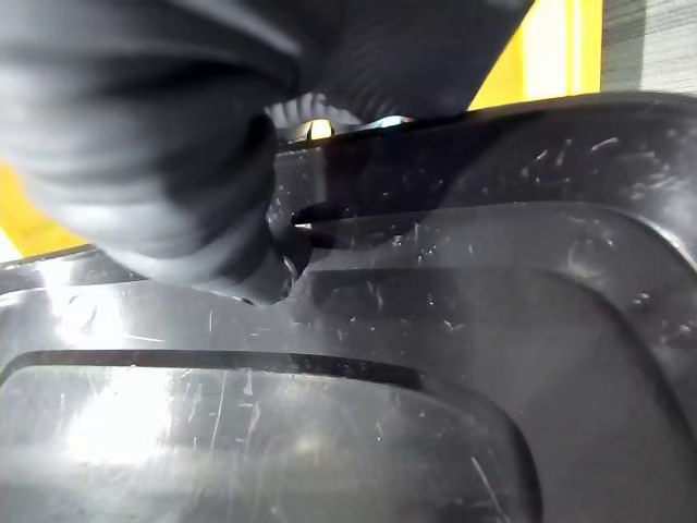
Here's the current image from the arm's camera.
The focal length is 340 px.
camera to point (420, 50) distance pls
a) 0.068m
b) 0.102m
a

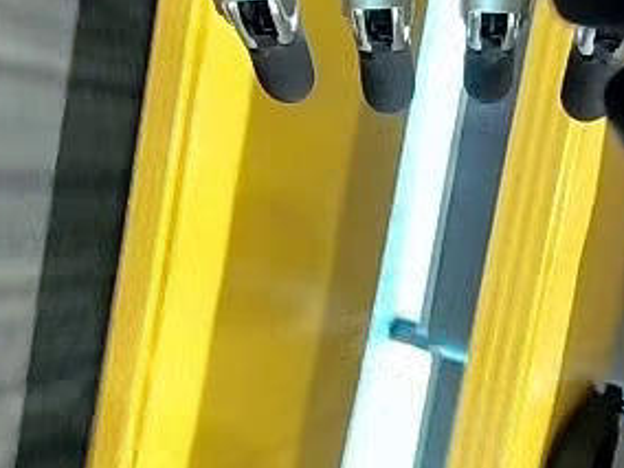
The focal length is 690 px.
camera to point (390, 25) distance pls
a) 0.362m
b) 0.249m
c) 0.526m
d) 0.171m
d

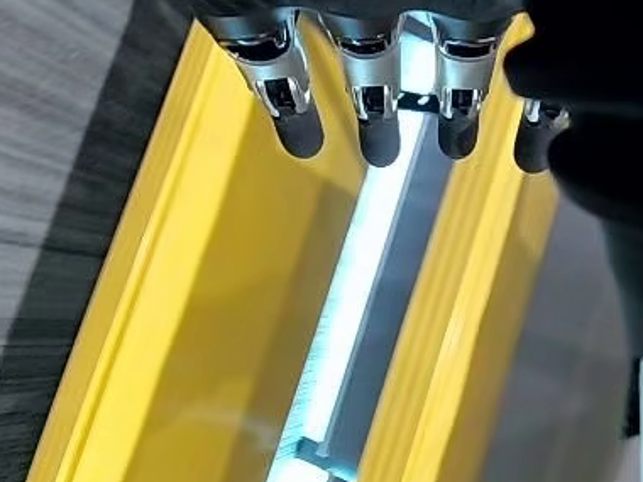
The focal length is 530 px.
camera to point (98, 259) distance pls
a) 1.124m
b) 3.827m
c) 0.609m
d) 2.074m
c

